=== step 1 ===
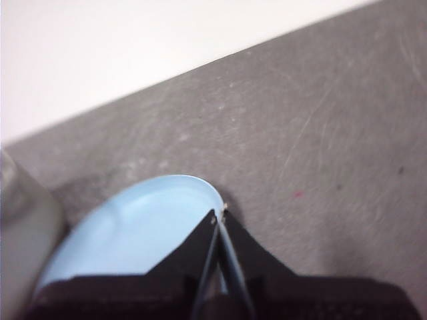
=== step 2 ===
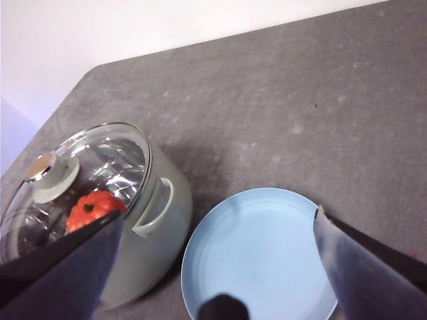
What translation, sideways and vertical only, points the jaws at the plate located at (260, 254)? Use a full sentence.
The alignment correction needed for the plate located at (260, 254) in the gripper's own frame is 0.05 meters right and 0.18 meters down.
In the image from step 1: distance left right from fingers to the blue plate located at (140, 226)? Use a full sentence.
To be in line with the blue plate located at (140, 226), the fingertips should slide 0.09 meters left.
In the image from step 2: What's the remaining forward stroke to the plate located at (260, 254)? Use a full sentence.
The axial distance from the jaws to the plate located at (260, 254) is 0.20 meters.
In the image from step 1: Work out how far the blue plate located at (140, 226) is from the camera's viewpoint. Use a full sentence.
Along the camera's viewing axis, the blue plate located at (140, 226) is 0.34 meters out.
